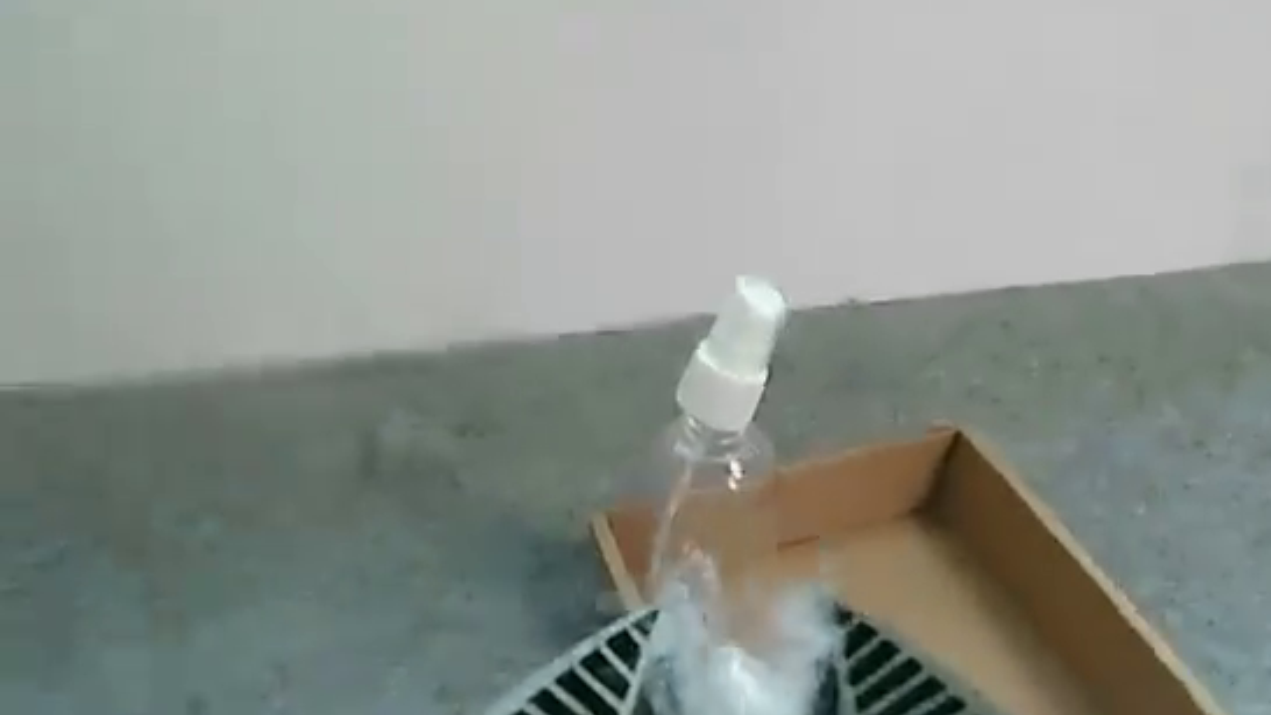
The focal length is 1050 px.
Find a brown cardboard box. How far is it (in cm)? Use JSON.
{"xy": [922, 529], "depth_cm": 41.7}
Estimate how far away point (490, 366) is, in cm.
49.2
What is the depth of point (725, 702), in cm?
12.1
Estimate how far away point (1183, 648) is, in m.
0.377
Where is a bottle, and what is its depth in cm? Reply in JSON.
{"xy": [715, 459], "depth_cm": 31.1}
